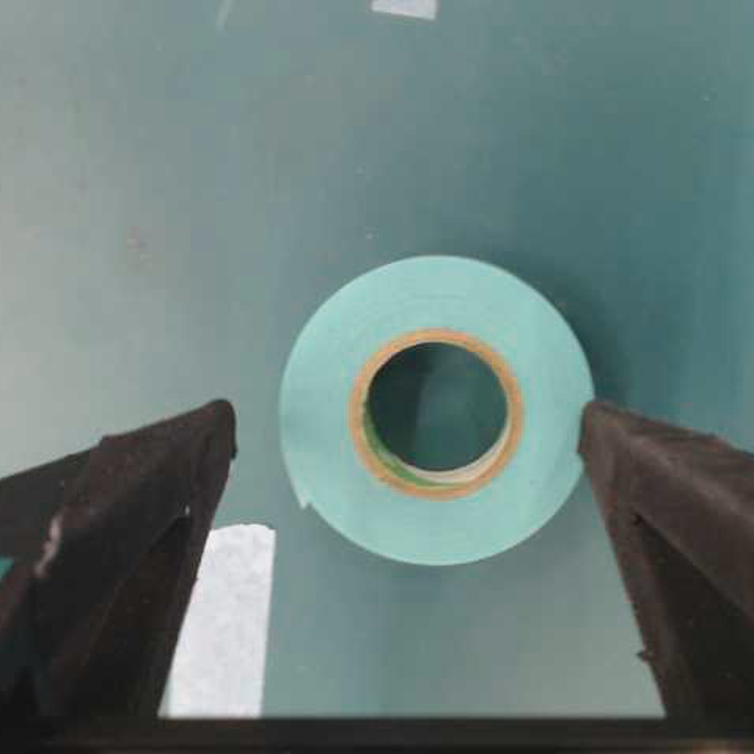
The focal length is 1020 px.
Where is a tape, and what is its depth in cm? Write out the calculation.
Location: (413, 514)
Edges: (410, 560), (458, 258)
Apparent span = sqrt((458 - 410)^2 + (560 - 258)^2) = 306 px
Physical span: about 5.3 cm
Distance from the camera = focal length * physical span / apparent span = 1020 * 5.3 / 306 = 17.7 cm
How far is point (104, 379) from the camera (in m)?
0.193
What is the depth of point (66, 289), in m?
0.191
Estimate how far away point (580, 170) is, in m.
0.180
